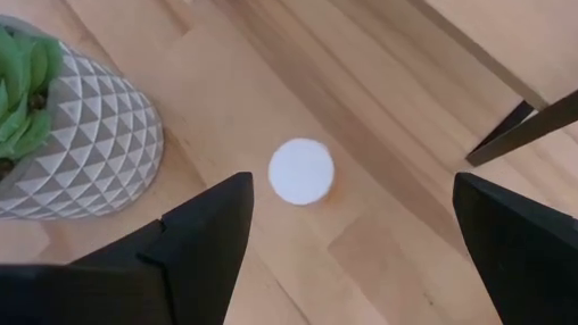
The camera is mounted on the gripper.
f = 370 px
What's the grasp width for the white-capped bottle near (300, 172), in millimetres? roughly 45 millimetres
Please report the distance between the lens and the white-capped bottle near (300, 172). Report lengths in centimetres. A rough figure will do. It's about 25 centimetres away.
